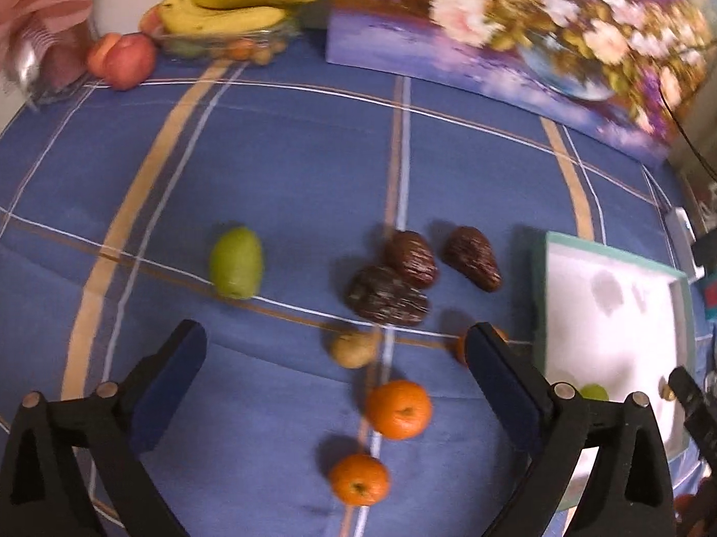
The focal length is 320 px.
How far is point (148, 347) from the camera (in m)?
0.190
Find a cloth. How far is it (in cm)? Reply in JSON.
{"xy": [311, 152], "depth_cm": 27.9}
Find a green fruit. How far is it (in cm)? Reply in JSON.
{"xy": [237, 262], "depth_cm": 19.6}
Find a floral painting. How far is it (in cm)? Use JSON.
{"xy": [537, 11], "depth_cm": 24.1}
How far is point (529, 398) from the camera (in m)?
0.062
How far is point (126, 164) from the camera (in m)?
0.267
